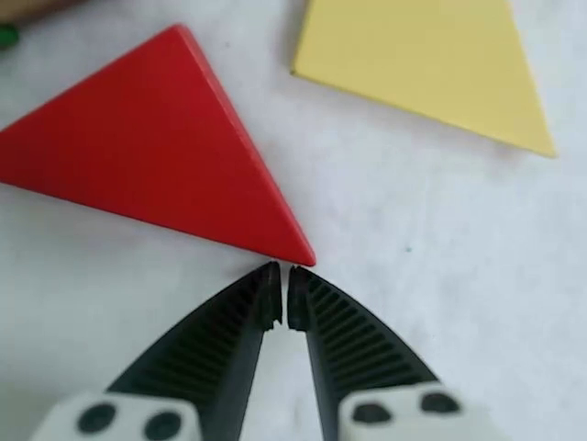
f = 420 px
Question: If I'm looking through this camera, how far away is the red triangle at (157, 164)?
Answer: 10.2 cm

Question: Work out how far the spot at (531, 164) is from the camera's viewpoint.
Answer: 11.6 cm

Question: How far back from the lens is the spot at (382, 278)?
Answer: 12.8 cm

Question: Compared with the spot at (427, 390), is the spot at (509, 111) farther from the camera? Reply YES or NO.
Answer: YES

Question: Depth reading at the spot at (465, 269)?
Answer: 12.8 cm

